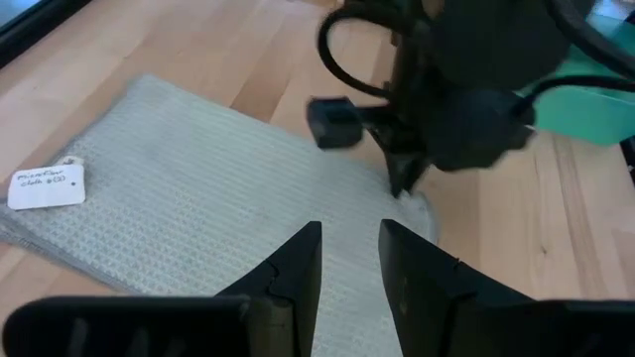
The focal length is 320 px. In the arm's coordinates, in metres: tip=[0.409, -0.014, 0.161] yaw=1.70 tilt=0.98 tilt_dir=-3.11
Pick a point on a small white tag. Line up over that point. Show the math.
Small white tag: at (45, 186)
Going straight down, the gripper lands at: (302, 332)
Error right in the picture ≈ -0.224 m
Error up in the picture ≈ 0.105 m
Picture right, in the arm's axes = (cos(yaw), sin(yaw)) = (cos(1.70), sin(1.70)) = (-0.129, 0.992)
Picture up, in the arm's axes = (-sin(yaw), cos(yaw)) = (-0.992, -0.129)
Move = error right × picture right + error up × picture up = -0.224 × (-0.129, 0.992) + 0.105 × (-0.992, -0.129) = (-0.075, -0.236) m
Target = tip + move = (0.409, -0.014) + (-0.075, -0.236) = (0.334, -0.250) m
Distance to move = √((-0.075)² + (-0.236)²) = 0.248 m
Lined up before moving (within 0.02 m)? 0.248 ≥ 0.02, so no
